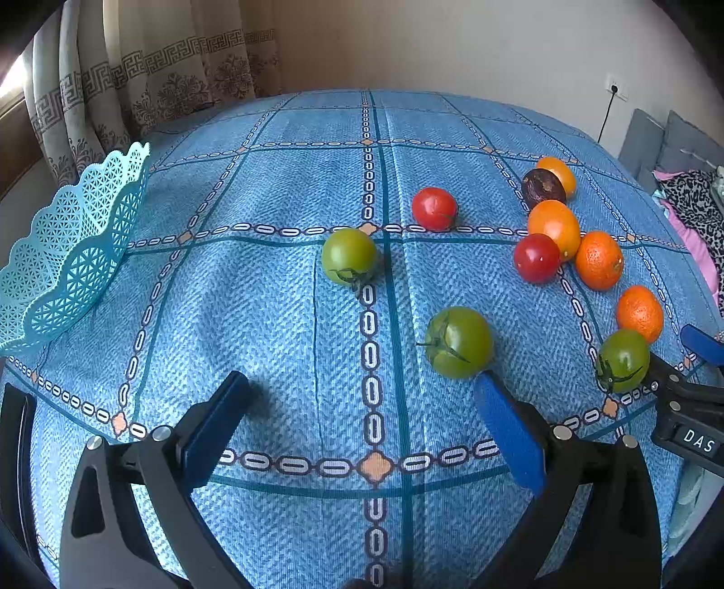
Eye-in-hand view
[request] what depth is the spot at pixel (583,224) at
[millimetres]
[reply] 173 millimetres
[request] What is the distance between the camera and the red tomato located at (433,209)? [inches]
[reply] 6.0 inches
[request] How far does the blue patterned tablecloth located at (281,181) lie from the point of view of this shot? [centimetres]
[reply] 19.7 centimetres
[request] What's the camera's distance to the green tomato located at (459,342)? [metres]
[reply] 0.099 metres
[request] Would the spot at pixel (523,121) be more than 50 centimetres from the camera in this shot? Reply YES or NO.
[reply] NO
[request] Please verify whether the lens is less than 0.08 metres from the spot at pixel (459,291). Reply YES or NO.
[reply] NO
